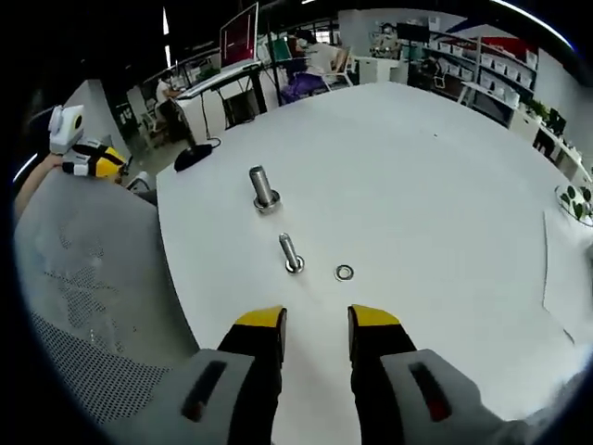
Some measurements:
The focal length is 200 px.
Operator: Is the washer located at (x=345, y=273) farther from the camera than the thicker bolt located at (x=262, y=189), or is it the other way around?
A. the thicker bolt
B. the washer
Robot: A.
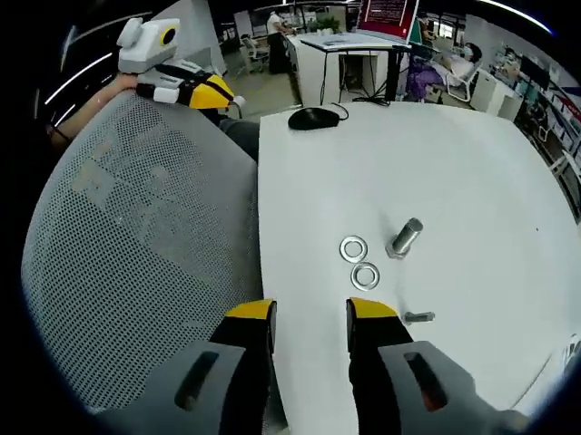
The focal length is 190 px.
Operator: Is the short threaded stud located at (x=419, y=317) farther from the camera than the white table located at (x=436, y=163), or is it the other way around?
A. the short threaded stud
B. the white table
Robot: B.
